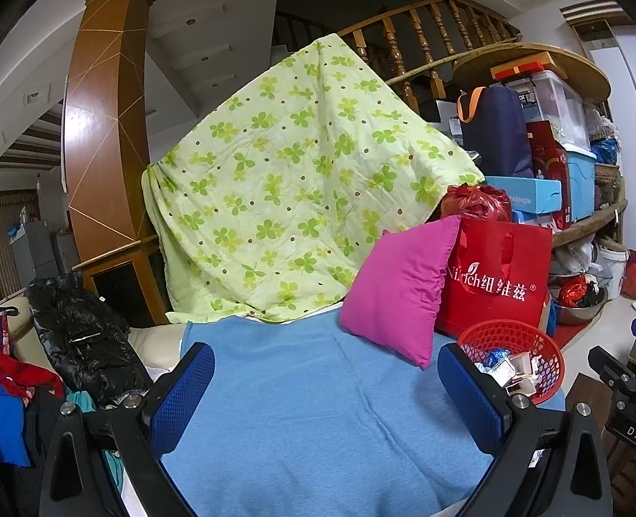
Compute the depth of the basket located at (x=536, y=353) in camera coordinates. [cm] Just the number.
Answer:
39.4
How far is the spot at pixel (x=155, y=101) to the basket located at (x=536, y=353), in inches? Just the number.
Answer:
172.1
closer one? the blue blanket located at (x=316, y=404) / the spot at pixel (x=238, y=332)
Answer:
blue blanket located at (x=316, y=404)
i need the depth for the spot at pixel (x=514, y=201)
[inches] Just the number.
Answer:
26.5
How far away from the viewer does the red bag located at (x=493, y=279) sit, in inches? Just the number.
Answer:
20.9
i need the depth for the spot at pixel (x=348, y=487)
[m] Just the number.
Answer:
0.321
